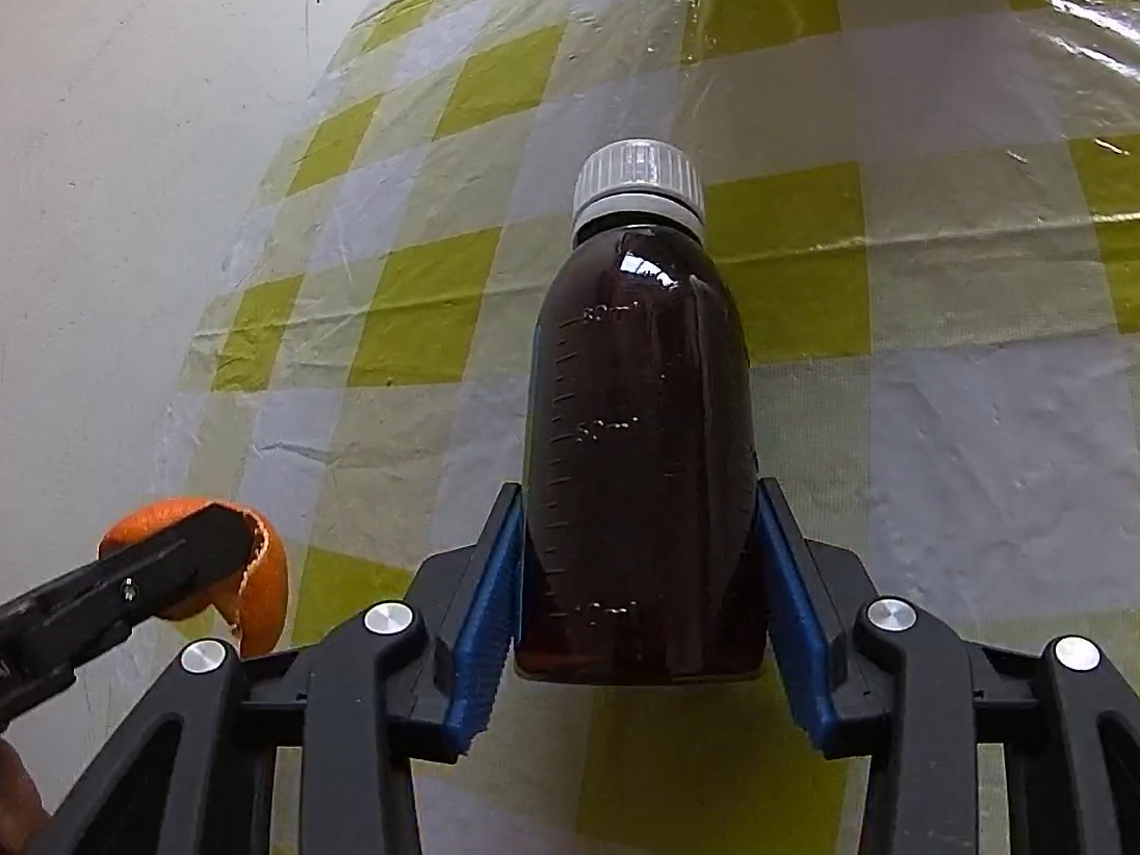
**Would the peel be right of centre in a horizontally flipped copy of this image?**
Yes

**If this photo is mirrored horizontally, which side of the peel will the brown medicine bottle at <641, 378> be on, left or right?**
Left

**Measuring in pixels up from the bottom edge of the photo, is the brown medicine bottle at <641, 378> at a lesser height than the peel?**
No

